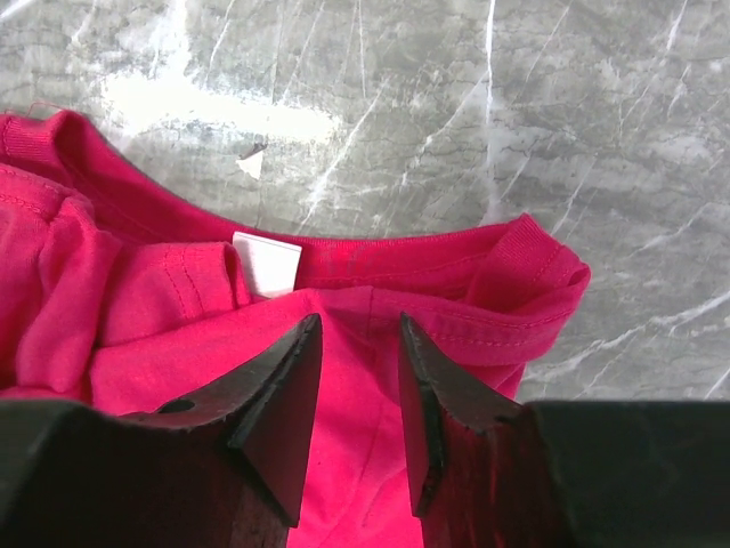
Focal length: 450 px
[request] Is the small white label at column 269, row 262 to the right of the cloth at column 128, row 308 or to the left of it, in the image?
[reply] Right.
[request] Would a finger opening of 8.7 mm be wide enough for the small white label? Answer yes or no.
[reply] No.
